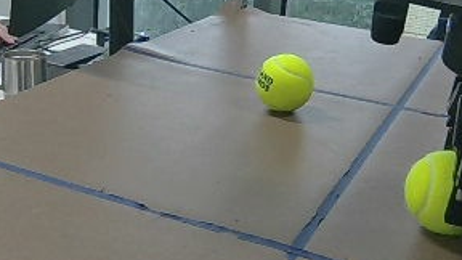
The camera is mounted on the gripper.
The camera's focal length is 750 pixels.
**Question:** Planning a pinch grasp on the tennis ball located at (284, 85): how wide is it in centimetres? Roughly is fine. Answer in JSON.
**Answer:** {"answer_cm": 7}

